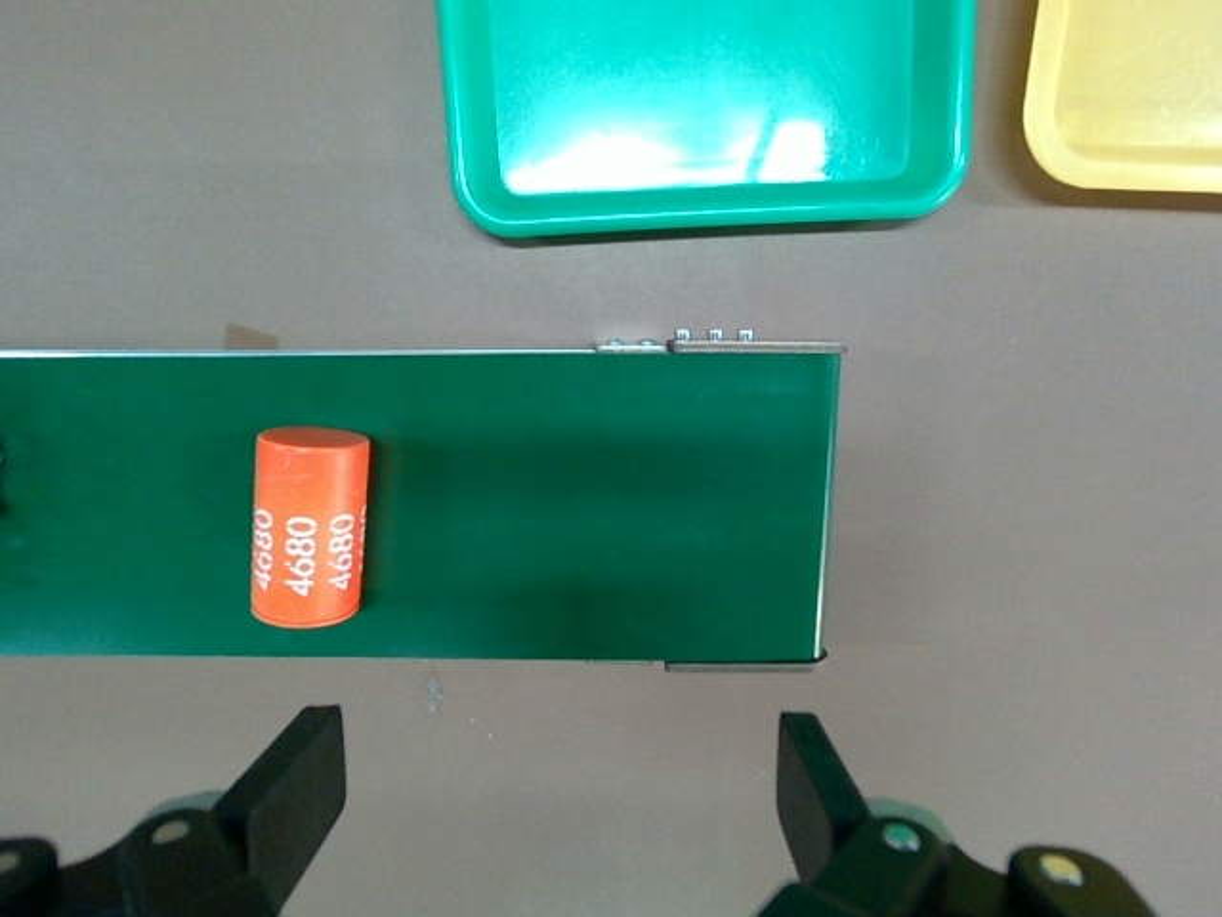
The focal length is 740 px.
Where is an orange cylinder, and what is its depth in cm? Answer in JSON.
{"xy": [312, 469], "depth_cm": 31.1}
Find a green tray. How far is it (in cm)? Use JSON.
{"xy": [579, 505], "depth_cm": 34.7}
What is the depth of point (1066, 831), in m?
0.460
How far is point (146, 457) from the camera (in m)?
0.345
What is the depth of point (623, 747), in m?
0.451
